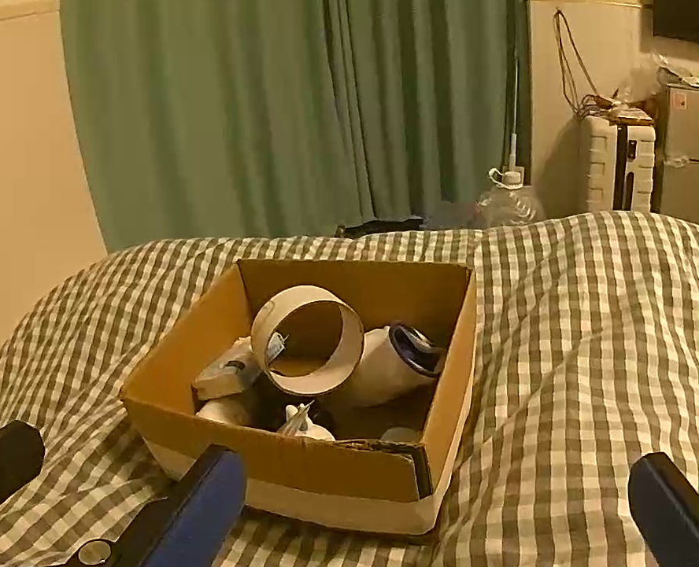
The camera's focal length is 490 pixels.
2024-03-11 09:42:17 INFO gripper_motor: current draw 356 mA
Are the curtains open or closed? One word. Closed
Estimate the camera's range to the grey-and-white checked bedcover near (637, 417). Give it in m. 0.27 m
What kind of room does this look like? It looks like a bedroom, with a bed in front of a curtained wall.
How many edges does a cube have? A cube has 12 edges.
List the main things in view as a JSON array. ["cardboard box", "checked bedcover", "green curtains", "clear plastic jug", "white suitcase", "cardboard ring", "white container with blue rim"]
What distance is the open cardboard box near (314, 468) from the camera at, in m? 0.27 m
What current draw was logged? The logged current draw was 356 mA.
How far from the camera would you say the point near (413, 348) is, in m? 0.34 m
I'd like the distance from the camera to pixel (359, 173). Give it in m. 2.45 m
